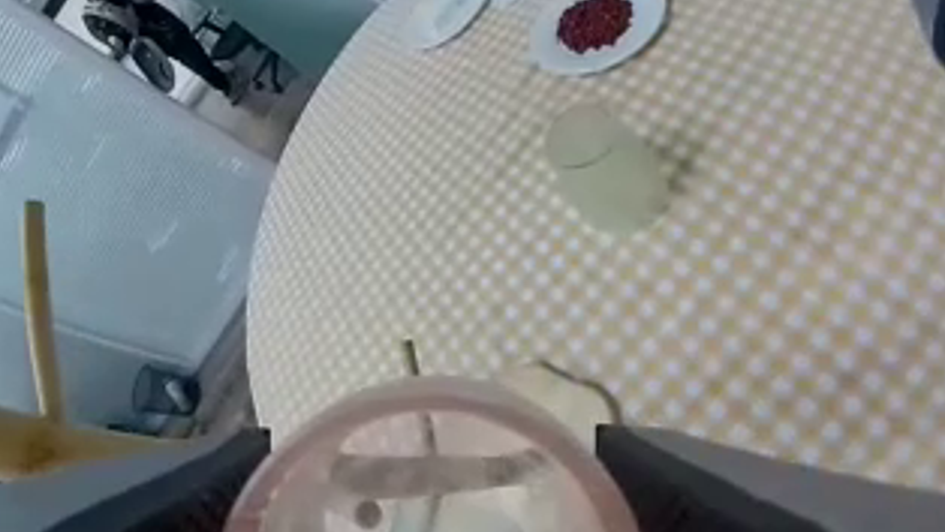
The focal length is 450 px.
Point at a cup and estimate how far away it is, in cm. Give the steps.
Position in the image: (609, 169)
Edges: (561, 190), (647, 147)
Size in the image = sqrt((647 - 561)**2 + (190 - 147)**2) = 96 px
True size ~ 6.9 cm
Distance from the camera = focal length * true size / size in the image = 450 * 6.9 / 96 = 32.3 cm
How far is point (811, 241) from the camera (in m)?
0.27
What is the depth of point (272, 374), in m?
0.55
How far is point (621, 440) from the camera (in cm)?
9.8
